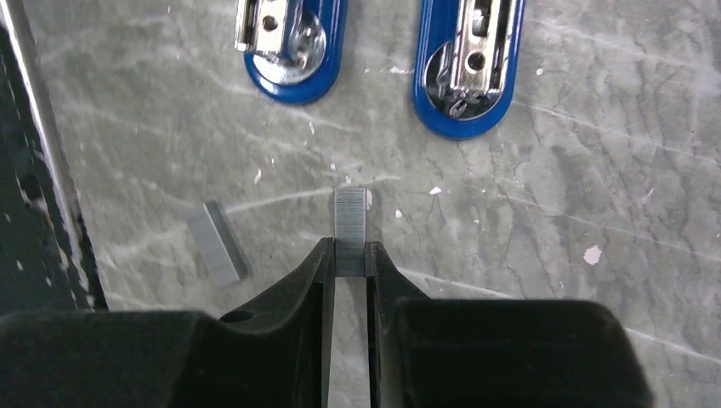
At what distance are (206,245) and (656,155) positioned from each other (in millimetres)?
184

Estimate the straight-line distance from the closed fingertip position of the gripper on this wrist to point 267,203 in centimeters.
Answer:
4.3

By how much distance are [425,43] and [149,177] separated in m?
0.130

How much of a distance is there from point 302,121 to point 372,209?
46mm

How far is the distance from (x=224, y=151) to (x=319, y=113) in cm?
4.5

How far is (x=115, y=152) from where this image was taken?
6.40 inches

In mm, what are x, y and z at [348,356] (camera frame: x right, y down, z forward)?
(-9, 71, 170)

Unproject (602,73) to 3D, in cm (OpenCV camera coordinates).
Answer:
(8.6, -4.7, 13.4)

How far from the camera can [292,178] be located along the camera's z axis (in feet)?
0.510

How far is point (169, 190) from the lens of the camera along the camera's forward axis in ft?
0.535

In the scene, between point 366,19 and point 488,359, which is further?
point 366,19

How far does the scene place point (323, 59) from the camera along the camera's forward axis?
5.36 inches

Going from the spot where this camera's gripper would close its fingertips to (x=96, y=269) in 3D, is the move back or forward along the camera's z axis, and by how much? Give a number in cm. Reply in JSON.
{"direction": "forward", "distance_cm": 2.7}

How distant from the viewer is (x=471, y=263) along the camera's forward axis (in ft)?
0.507

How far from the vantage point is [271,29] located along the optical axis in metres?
0.120

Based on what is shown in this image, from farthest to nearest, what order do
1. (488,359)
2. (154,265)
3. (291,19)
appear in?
(154,265) → (291,19) → (488,359)

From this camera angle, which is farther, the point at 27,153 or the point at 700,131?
the point at 27,153

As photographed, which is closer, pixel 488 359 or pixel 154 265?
pixel 488 359

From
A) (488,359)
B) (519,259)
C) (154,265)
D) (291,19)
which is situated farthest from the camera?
(154,265)

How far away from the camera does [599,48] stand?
13.2cm

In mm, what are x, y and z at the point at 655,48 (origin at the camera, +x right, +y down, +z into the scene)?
(103, -55, 130)

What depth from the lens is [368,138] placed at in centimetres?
14.8

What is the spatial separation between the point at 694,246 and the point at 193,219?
0.204m

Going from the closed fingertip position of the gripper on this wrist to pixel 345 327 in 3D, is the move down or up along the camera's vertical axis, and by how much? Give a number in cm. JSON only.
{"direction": "down", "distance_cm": 3.8}

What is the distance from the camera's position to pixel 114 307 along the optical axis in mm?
179

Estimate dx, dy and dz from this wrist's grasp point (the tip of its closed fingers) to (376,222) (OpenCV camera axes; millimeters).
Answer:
(10, -10, 6)

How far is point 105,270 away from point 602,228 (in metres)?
0.223
